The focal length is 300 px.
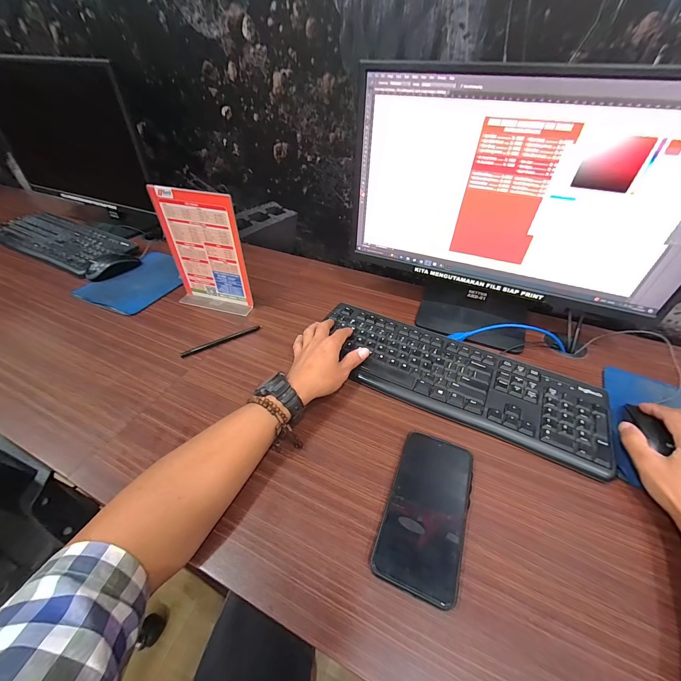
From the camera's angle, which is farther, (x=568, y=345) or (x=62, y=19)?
(x=62, y=19)

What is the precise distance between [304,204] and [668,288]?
66.3 centimetres

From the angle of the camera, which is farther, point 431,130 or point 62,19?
point 62,19

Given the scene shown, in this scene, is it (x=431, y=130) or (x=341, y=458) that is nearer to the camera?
(x=341, y=458)

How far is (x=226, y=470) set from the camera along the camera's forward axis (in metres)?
0.313

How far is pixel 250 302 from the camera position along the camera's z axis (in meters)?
0.600

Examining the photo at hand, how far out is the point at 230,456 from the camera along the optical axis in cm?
31.7

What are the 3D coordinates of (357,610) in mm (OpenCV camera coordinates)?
(16, 242, 272)

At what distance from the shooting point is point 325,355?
41.9 cm

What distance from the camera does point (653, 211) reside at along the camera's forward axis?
15.18 inches

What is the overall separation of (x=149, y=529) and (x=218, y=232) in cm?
43.2

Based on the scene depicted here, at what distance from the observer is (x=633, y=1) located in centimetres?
36.3

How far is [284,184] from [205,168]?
0.232 meters

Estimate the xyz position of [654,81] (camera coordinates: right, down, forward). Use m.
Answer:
(0.339, -0.280, 0.329)

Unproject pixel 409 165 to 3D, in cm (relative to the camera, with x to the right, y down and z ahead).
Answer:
(10.7, -27.4, 47.4)

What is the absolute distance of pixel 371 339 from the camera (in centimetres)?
51.0

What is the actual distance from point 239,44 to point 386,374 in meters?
0.669

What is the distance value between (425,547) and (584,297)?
443mm

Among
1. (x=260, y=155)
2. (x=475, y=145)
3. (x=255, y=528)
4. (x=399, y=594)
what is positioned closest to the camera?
(x=399, y=594)

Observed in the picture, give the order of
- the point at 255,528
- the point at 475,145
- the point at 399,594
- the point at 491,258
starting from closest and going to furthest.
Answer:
the point at 399,594 < the point at 255,528 < the point at 475,145 < the point at 491,258

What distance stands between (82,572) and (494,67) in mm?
743

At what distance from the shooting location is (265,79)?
1.921 ft

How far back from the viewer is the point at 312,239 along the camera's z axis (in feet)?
2.510
